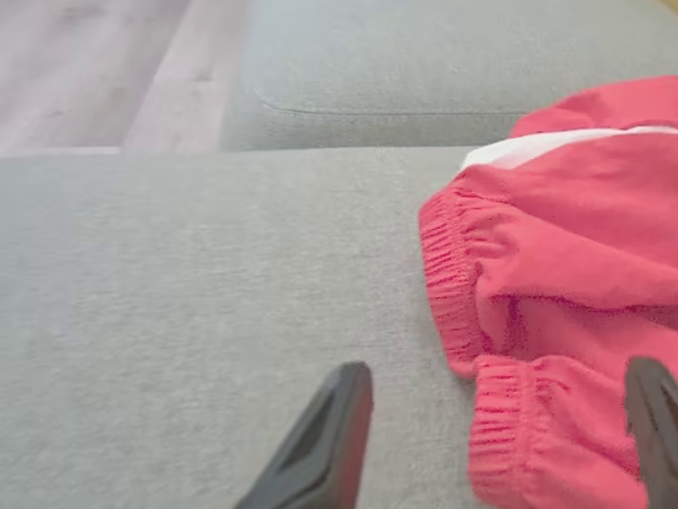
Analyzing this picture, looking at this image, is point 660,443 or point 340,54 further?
point 340,54

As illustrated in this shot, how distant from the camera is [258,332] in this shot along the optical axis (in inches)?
10.79

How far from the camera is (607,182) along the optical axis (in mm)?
232

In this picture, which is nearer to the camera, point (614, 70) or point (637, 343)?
point (637, 343)

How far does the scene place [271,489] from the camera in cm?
8.2

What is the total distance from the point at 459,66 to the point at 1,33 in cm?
156.1

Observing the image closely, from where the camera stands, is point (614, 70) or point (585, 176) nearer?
point (585, 176)

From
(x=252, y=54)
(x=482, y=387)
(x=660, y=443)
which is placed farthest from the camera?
(x=252, y=54)

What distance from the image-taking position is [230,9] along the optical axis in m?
1.997

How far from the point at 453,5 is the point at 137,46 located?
121.7 centimetres

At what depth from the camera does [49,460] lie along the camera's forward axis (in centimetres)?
23.2

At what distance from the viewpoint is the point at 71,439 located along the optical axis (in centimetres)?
23.8

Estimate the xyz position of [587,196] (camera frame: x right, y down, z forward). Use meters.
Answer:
(0.091, -0.022, 0.229)

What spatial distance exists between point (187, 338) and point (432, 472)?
0.117m

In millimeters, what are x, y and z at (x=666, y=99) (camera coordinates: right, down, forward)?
(133, -65, 249)

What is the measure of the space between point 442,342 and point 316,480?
0.181 metres

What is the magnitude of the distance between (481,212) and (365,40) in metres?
0.451

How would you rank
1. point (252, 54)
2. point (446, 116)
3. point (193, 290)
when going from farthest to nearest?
point (252, 54)
point (446, 116)
point (193, 290)

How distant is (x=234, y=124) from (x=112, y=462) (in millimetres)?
439

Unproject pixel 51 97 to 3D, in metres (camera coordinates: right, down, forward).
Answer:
(-0.564, -0.309, 1.488)

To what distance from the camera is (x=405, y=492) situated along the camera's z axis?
20.4cm

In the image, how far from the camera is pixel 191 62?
164.7 centimetres

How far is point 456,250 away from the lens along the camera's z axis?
0.769ft
